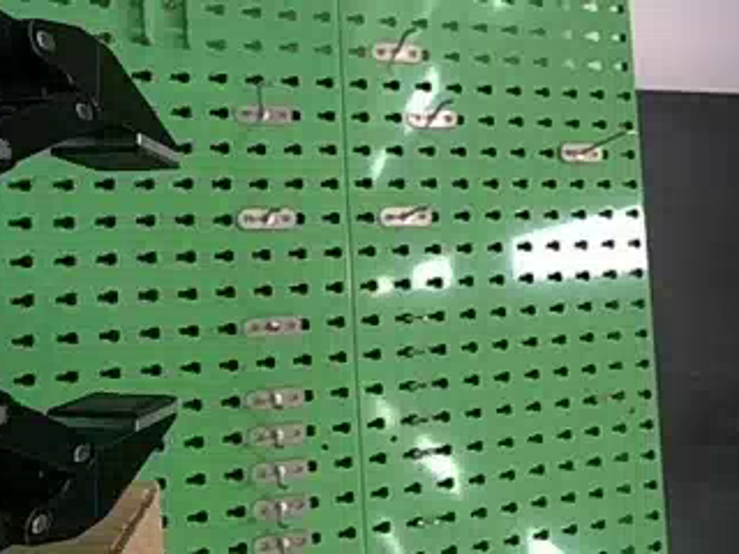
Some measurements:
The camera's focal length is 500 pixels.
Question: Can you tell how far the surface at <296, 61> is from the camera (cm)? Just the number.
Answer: 71.2

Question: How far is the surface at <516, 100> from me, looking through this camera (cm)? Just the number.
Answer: 76.5

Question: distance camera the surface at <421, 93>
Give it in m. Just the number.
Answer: 0.738

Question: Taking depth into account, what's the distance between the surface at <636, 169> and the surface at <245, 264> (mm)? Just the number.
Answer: 636

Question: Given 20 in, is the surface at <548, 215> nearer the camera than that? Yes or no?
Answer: No.

